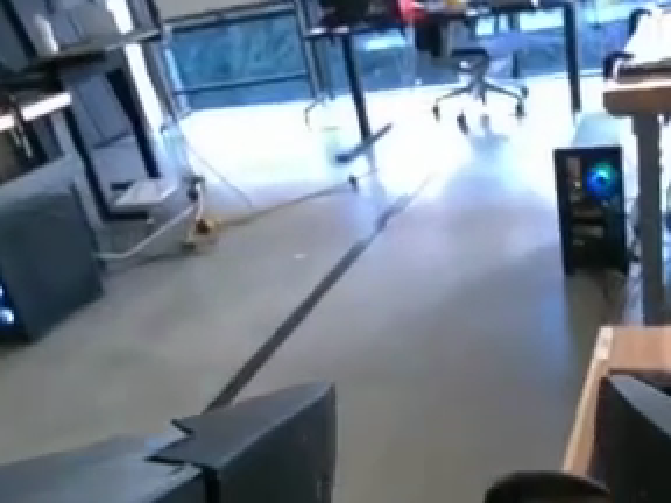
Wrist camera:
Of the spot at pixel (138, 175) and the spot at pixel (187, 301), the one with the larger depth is the spot at pixel (138, 175).
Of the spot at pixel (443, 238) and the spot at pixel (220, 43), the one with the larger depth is the spot at pixel (220, 43).
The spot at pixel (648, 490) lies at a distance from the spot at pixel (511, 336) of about 2.49 m.
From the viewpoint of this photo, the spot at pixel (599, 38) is 4.22 m away.
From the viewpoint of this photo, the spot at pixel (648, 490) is 0.08 m away.
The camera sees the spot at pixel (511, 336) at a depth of 2.49 m.
